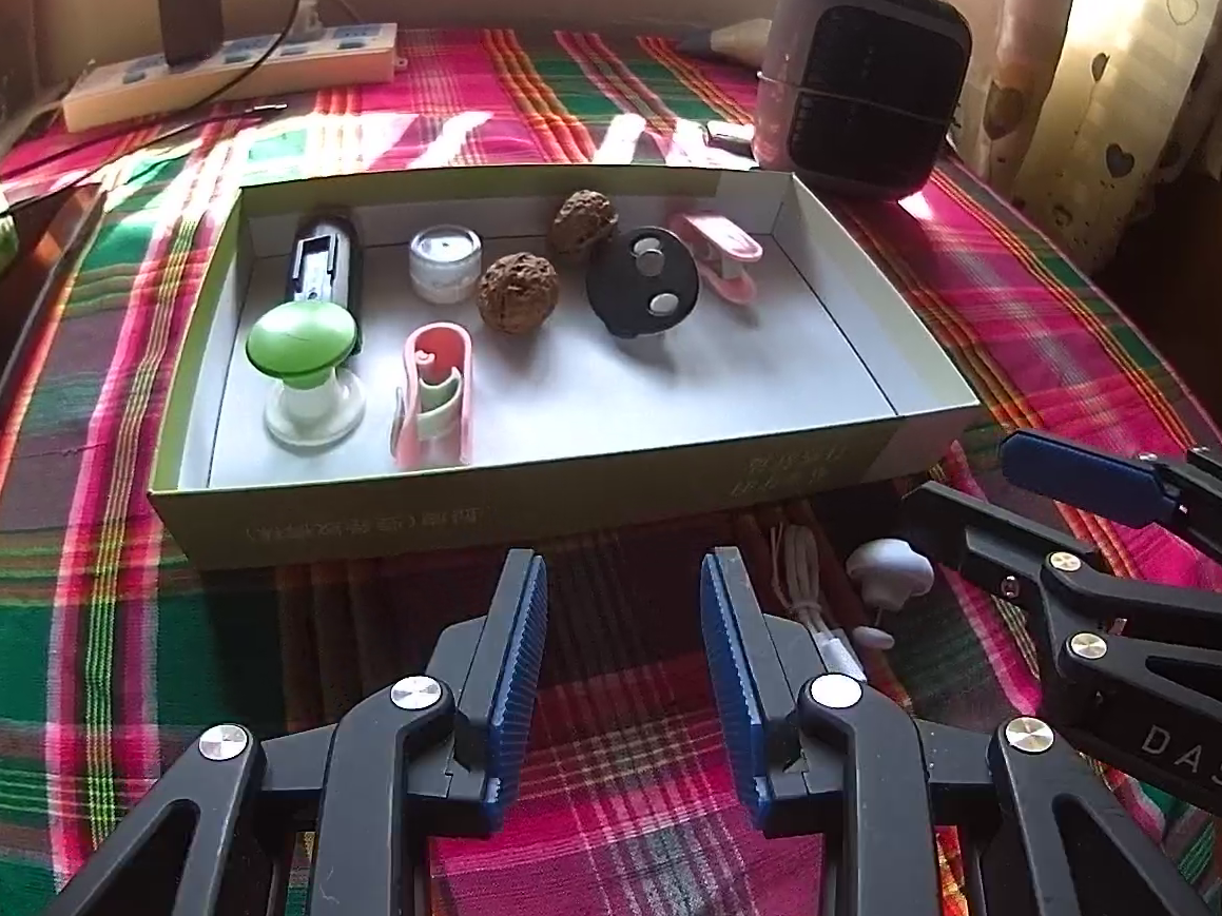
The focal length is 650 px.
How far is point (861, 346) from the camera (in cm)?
24.7
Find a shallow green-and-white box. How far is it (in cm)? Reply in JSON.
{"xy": [823, 383], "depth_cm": 23.6}
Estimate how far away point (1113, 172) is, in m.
0.681
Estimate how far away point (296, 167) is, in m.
0.285
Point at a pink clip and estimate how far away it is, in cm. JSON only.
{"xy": [724, 249], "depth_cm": 24.1}
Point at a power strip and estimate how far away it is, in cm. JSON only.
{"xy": [355, 54], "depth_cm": 35.5}
